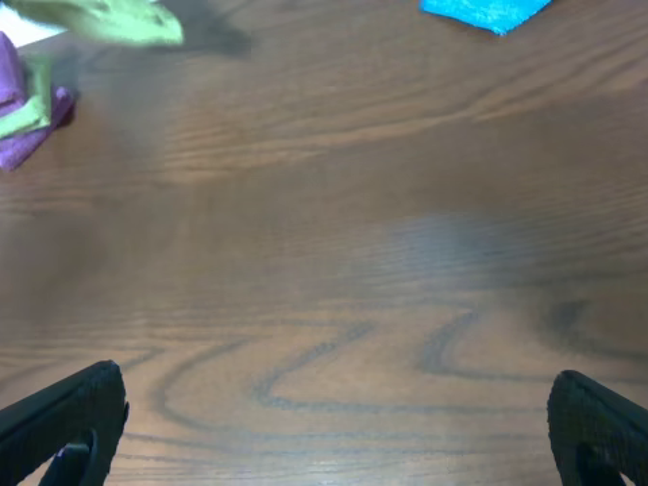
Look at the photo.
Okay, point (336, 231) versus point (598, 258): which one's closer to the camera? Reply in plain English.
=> Measured from the camera, the closer of point (336, 231) and point (598, 258) is point (598, 258).
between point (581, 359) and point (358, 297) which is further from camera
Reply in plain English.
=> Looking at point (581, 359) and point (358, 297), the one further back is point (358, 297).
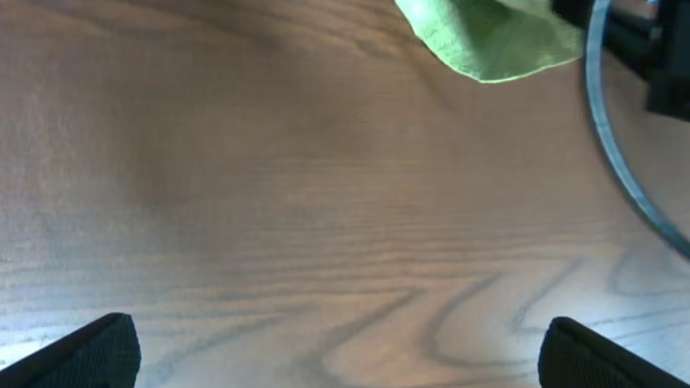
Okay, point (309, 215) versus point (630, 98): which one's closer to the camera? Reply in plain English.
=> Measured from the camera, the closer of point (309, 215) and point (630, 98) is point (309, 215).
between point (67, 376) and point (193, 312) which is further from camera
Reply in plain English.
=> Looking at point (67, 376) and point (193, 312), the one further back is point (193, 312).
